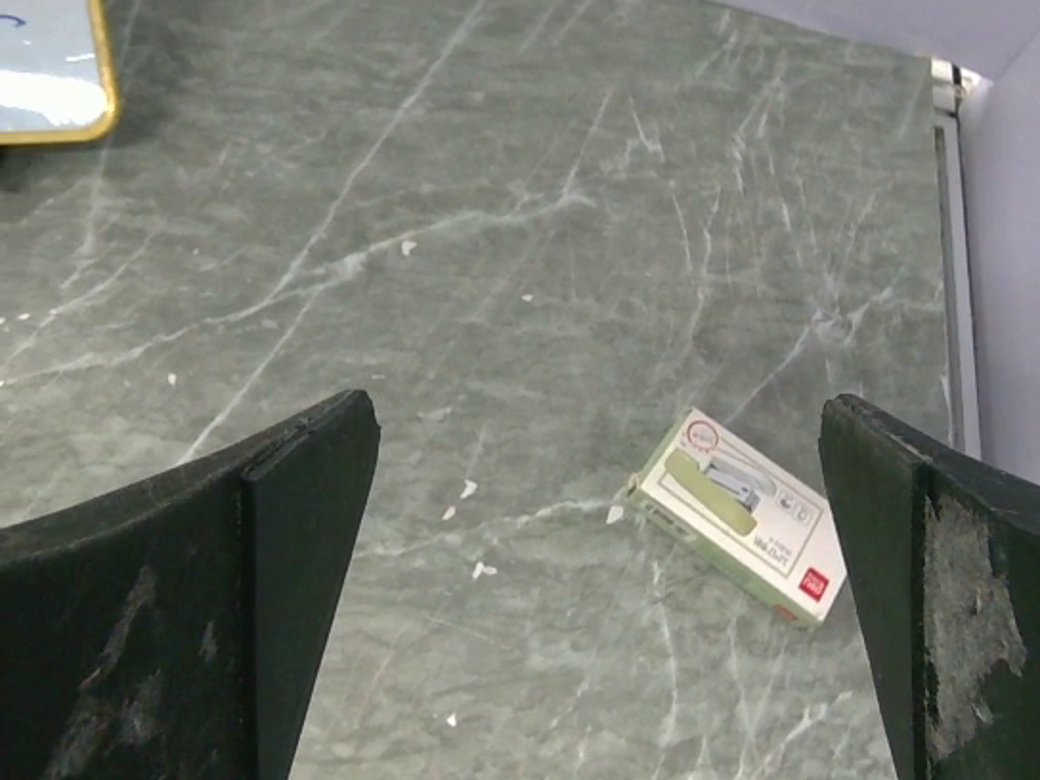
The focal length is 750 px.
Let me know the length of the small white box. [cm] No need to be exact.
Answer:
11 centimeters, roughly.
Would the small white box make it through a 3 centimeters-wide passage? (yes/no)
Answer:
no
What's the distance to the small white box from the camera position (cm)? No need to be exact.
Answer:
The depth is 37 centimeters.
